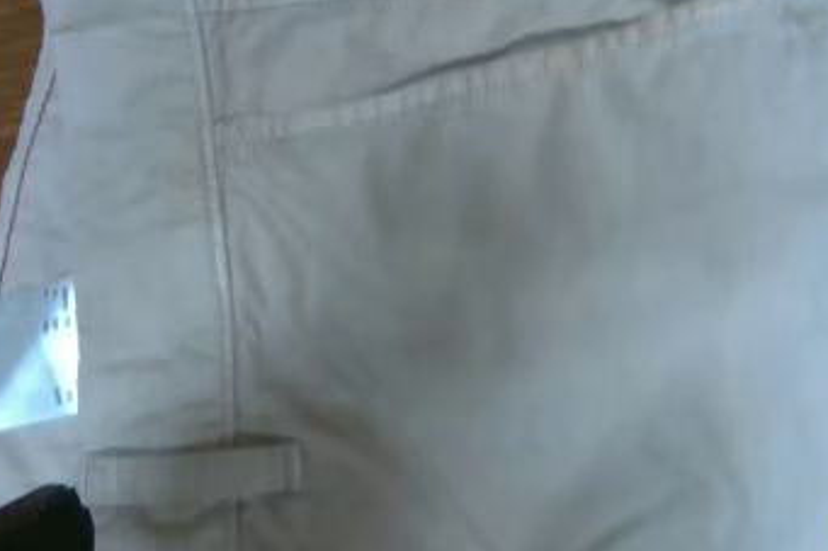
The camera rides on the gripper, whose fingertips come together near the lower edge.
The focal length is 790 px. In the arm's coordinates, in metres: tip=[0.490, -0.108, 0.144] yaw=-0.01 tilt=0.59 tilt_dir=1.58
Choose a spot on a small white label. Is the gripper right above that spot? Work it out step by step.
Small white label: at (6, 360)
Spot straight below the gripper: (471, 444)
Gap right in the image ~ -0.122 m
Gap up in the image ~ 0.020 m
Image right, in the arm's axes = (cos(yaw), sin(yaw)) = (cos(-0.01), sin(-0.01)) = (1.000, -0.010)
Image up, in the arm's axes = (-sin(yaw), cos(yaw)) = (0.010, 1.000)
Move = gap right * image right + gap up * image up = -0.122 * (1.000, -0.010) + 0.020 * (0.010, 1.000) = (-0.122, 0.021) m
New position = tip + move = (0.490, -0.108) + (-0.122, 0.021) = (0.368, -0.087) m
Distance to move = sqrt((-0.122)**2 + 0.021**2) = 0.124 m
Lined up (within 0.02 m)? 0.124 >= 0.02, so no
